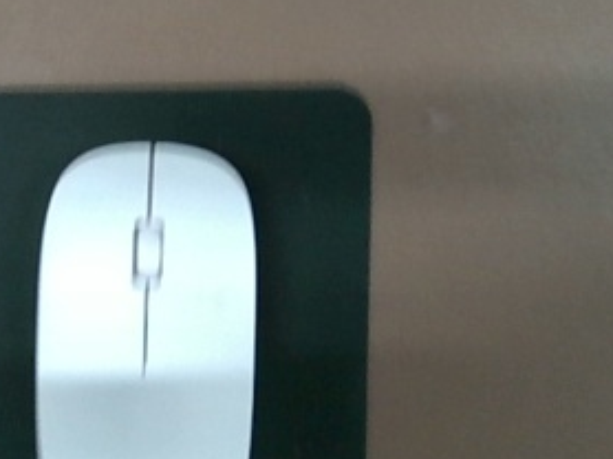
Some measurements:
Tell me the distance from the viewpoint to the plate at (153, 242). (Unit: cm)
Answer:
I don't see the plate anywhere in the frame.
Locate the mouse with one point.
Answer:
(148, 347)
